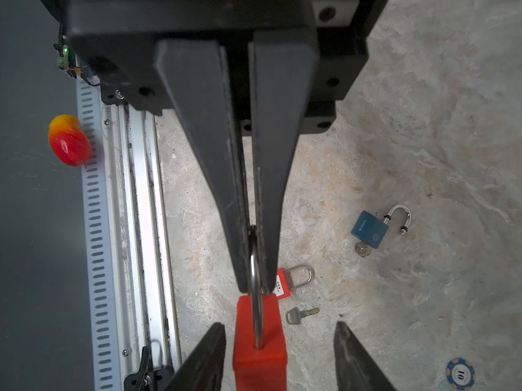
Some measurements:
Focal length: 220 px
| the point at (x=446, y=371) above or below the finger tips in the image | below |
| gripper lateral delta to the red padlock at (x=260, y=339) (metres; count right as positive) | -0.004 |
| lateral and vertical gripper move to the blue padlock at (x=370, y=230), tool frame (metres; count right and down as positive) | (0.152, 0.090) |
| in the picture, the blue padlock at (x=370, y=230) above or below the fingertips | above |
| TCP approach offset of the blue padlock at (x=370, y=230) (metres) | 0.227 |
